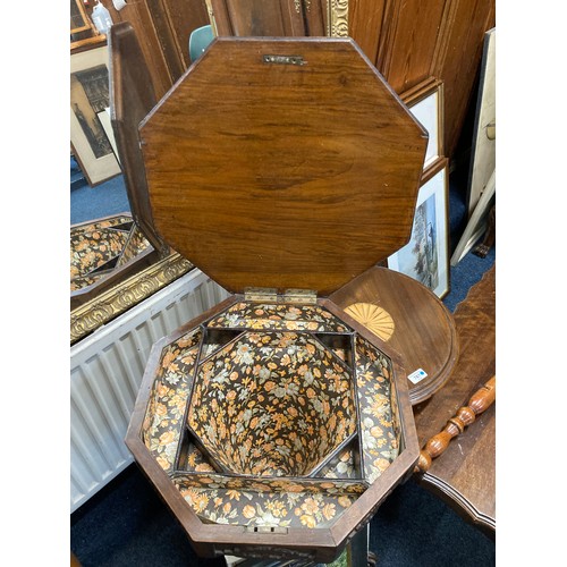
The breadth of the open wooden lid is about 1.4ft.
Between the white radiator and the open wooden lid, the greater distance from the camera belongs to the white radiator.
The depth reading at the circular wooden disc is 4.9ft.
